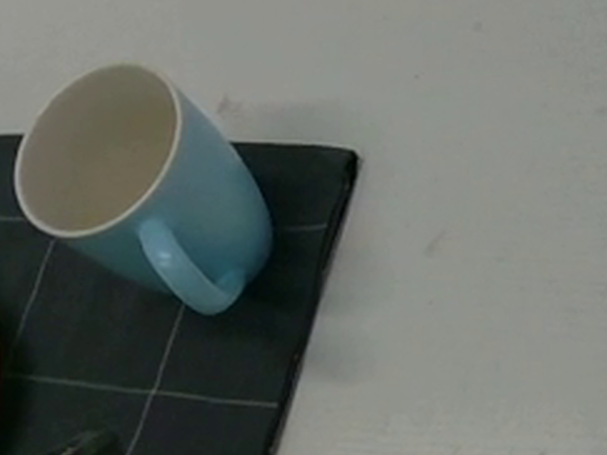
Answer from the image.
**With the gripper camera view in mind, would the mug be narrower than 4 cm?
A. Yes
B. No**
B

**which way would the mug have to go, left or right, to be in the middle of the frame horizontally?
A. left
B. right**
B

